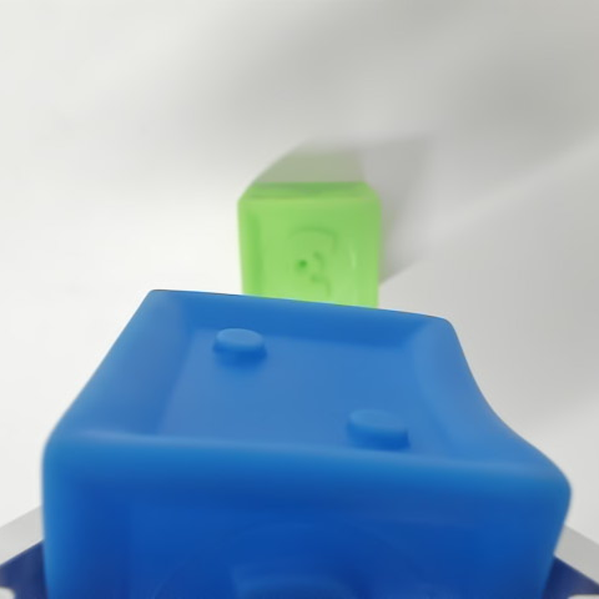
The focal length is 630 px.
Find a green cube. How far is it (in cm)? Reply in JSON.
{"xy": [310, 236], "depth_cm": 24.2}
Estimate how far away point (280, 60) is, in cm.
27.1
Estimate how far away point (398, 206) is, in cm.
28.9
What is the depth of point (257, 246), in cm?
24.3
